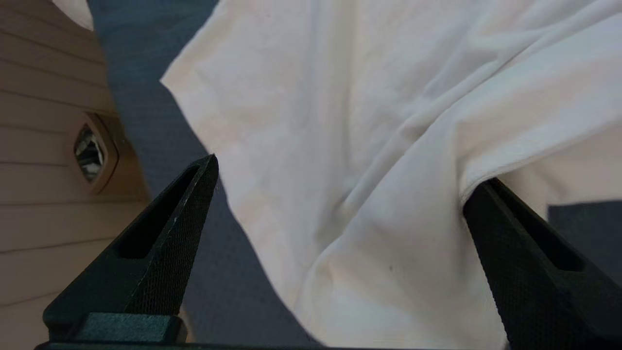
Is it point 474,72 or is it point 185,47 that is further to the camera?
point 185,47

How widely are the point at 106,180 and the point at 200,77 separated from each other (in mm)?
708

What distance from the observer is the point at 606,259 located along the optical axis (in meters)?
0.151

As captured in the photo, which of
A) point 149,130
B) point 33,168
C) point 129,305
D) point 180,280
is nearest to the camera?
point 129,305

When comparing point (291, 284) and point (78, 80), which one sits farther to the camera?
point (78, 80)

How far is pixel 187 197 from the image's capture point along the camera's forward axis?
0.333 ft

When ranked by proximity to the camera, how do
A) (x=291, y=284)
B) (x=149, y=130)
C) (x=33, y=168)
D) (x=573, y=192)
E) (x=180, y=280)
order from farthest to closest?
(x=33, y=168) → (x=149, y=130) → (x=291, y=284) → (x=573, y=192) → (x=180, y=280)

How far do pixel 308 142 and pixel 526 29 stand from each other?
11.5 cm

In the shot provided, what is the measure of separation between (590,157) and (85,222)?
1.003 metres

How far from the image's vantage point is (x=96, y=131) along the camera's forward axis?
77.8cm

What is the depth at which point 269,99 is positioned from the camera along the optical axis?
20.5 cm

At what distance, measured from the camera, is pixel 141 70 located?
26.9 cm

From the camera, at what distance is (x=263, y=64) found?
0.683ft

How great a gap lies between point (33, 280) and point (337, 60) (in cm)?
86.5

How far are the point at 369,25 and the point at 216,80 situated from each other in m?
0.112

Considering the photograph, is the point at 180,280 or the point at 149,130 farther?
the point at 149,130

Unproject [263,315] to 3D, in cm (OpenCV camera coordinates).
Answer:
(-3.2, 9.0, 20.8)

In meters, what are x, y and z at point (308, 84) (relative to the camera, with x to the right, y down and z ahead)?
(-0.002, -0.056, 0.187)

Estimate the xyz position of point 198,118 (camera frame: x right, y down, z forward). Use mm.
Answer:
(-82, -45, 231)

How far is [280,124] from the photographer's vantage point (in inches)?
7.90

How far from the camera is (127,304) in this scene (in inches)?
2.61

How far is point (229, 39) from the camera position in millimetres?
221

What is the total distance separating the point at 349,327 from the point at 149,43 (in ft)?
0.875
